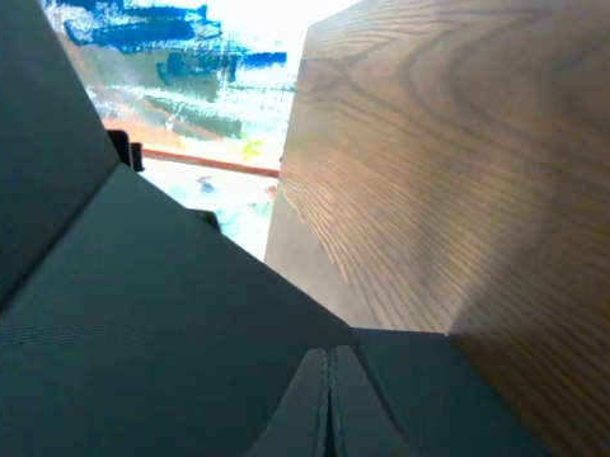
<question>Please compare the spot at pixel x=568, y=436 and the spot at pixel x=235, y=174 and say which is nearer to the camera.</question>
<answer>the spot at pixel x=568, y=436</answer>
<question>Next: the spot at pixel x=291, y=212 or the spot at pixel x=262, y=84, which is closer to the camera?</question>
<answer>the spot at pixel x=291, y=212</answer>
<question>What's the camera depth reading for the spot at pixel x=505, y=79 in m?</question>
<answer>0.28 m</answer>
